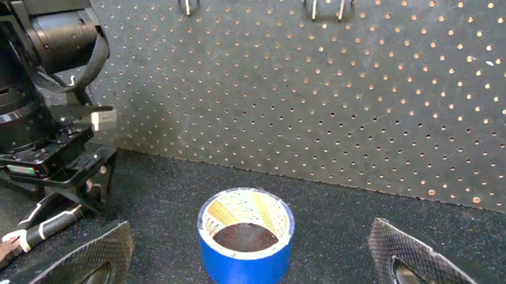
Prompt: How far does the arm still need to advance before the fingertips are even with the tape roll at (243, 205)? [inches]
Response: 5.5

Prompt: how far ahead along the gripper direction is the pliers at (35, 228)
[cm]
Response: 12.4

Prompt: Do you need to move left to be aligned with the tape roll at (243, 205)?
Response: yes

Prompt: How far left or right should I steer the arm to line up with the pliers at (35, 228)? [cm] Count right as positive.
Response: -23.6

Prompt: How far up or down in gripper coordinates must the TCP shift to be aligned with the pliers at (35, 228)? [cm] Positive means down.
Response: 13.8

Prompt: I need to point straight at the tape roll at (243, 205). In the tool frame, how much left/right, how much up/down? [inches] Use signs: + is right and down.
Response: (-0.5, 4.5)

